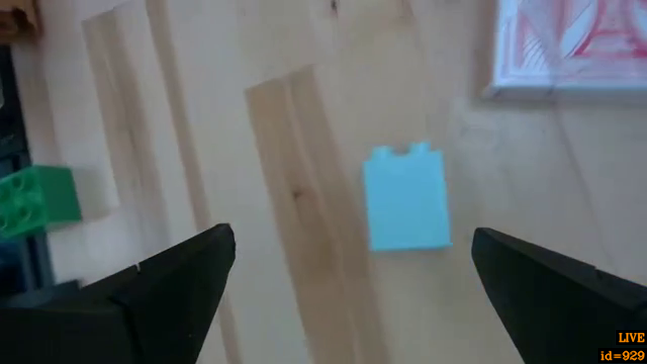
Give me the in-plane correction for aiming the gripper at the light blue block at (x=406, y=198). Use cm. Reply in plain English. 2.4cm right and 0.2cm up, then it's aligned.
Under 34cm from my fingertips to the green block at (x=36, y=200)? yes
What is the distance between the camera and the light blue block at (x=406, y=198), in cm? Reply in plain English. Around 13.6cm.
